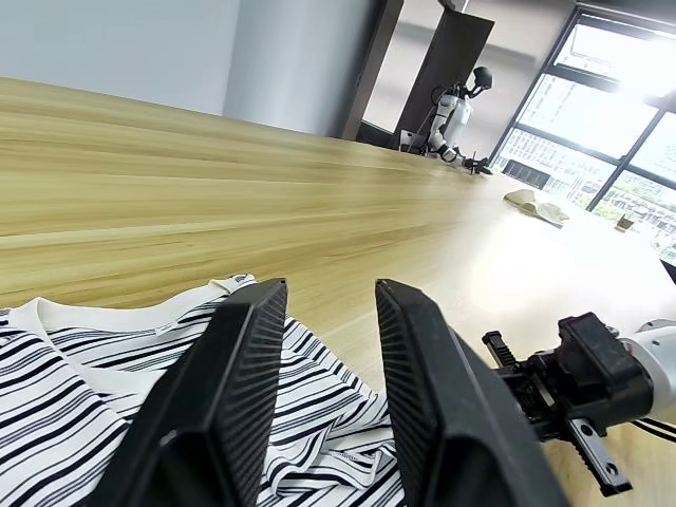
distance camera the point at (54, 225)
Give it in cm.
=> The camera is 28.9 centimetres from the point at (54, 225).
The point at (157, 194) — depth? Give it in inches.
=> The depth is 15.7 inches.
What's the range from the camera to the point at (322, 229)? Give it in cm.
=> It's about 48.4 centimetres away.
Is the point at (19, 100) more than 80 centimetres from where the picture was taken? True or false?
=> false
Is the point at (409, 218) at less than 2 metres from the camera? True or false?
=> true
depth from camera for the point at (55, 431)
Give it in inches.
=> The camera is 6.3 inches from the point at (55, 431).
